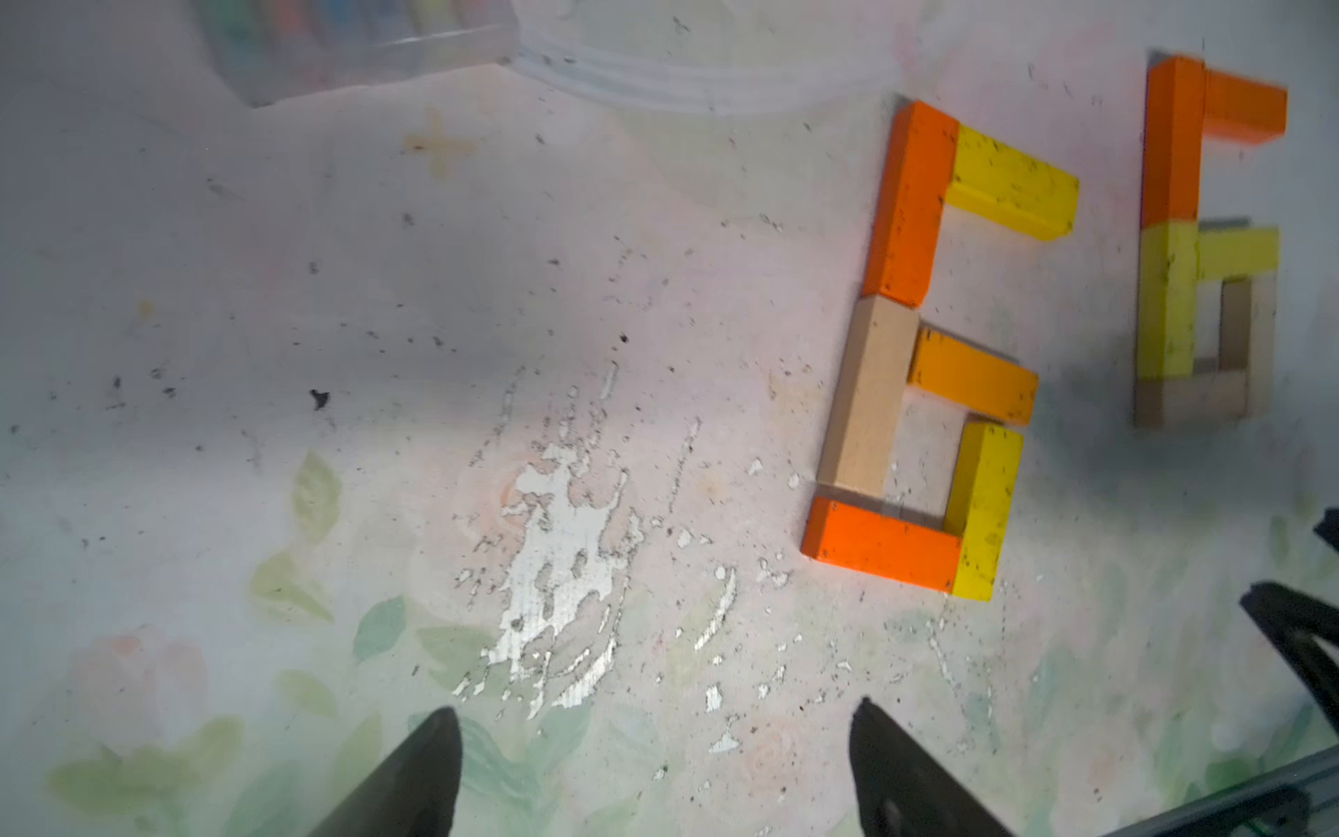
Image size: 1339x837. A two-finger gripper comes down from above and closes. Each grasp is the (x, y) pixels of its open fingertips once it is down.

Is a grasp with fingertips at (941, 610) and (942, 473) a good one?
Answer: Yes

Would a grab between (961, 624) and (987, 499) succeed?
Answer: No

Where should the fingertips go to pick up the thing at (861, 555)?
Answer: [[887, 598], [910, 500]]

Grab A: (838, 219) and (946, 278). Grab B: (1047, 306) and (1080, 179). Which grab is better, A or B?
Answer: A

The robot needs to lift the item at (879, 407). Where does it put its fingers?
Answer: [[835, 225], [947, 281]]

